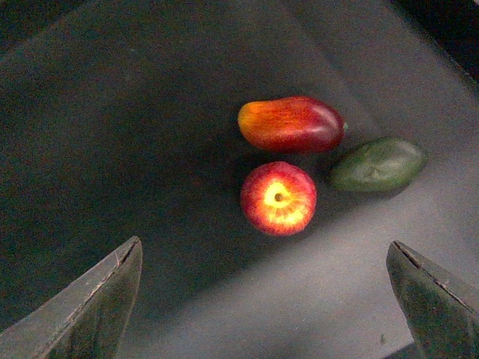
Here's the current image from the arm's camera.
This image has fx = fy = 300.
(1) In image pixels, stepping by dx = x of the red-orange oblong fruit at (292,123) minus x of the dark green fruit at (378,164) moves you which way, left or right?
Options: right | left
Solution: left
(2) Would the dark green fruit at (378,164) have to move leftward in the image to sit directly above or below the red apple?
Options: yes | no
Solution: yes
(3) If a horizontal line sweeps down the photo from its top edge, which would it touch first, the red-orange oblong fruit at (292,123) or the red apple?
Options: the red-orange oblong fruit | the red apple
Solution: the red-orange oblong fruit
